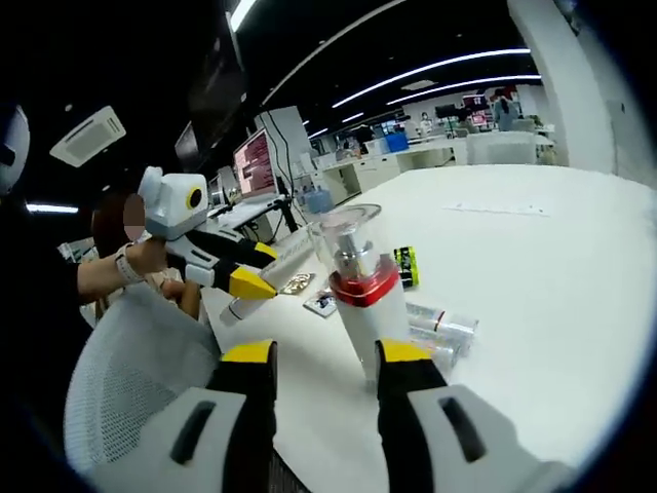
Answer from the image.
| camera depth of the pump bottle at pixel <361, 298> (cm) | 12 |
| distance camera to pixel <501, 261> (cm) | 25 |
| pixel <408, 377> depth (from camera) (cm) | 7 |
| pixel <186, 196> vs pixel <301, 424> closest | pixel <301, 424> |
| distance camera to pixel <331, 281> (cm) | 14 |
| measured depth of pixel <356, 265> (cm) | 12 |
